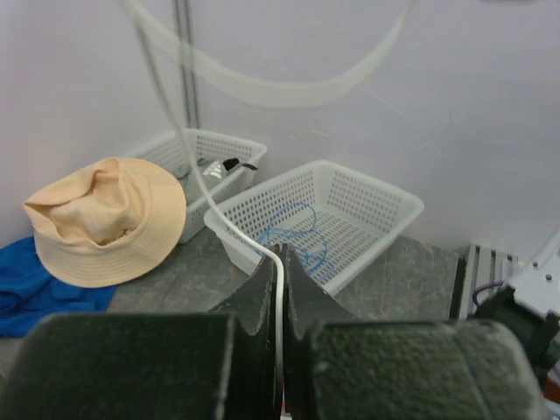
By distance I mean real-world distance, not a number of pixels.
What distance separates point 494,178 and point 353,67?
0.339 metres

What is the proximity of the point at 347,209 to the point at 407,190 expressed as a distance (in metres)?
0.132

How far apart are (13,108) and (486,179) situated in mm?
839

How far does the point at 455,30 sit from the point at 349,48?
0.600ft

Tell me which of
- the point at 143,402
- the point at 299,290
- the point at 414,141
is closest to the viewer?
the point at 143,402

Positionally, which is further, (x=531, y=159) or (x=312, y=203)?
(x=312, y=203)

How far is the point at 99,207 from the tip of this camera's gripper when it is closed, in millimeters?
480

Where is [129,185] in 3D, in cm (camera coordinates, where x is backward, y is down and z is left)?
(-54.7, -4.1, 25.0)

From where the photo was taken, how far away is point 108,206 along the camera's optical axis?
0.535 metres

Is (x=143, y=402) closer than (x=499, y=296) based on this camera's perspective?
Yes

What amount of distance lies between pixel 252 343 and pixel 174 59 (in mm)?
903

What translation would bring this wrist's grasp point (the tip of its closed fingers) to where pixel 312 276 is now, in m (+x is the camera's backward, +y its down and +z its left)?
(-0.459, 0.098, -0.051)

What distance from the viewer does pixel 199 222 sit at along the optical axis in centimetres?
67.4

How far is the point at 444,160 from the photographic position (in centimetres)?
66.2

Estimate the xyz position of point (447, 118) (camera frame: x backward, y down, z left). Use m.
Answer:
(-0.625, -0.170, -0.298)

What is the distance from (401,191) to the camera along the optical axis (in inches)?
26.48

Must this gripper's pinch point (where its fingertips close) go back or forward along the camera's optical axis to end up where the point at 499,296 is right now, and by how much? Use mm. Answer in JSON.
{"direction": "forward", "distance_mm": 246}

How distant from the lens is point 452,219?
2.322 ft

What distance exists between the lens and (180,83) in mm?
857

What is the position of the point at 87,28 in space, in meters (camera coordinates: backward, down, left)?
(-0.623, -0.336, 0.364)

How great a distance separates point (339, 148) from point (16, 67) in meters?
0.600

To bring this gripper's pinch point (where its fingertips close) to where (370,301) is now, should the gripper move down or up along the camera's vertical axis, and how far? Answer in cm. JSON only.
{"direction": "down", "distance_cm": 13.3}

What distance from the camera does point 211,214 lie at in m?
0.582

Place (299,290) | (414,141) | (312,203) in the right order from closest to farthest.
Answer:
(299,290) < (414,141) < (312,203)

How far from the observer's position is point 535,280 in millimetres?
377

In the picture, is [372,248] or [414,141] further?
[414,141]

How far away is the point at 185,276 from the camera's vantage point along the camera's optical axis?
60.3 cm
